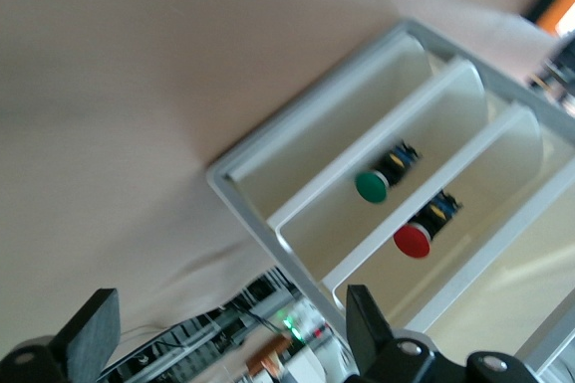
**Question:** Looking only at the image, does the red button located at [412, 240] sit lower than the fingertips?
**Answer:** No

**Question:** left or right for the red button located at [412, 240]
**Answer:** Right

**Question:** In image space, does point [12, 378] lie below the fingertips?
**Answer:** Yes

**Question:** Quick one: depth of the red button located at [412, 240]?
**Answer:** 39.8 centimeters

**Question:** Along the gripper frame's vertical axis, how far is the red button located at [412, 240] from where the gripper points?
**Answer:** Down 5.2 centimeters

